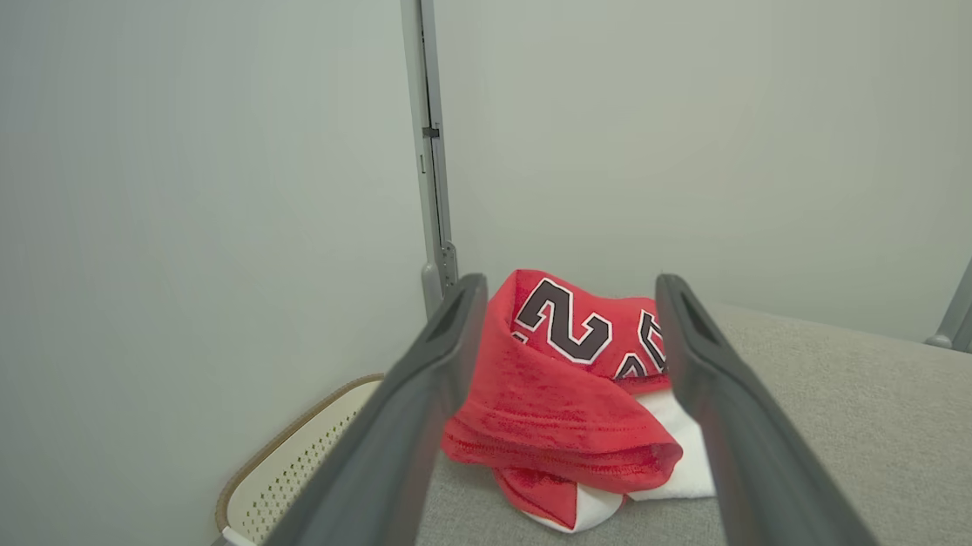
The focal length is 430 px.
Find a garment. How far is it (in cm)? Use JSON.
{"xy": [576, 447], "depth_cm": 25.1}
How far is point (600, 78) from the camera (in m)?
0.73
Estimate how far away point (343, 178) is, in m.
0.62
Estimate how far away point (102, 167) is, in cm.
35.4
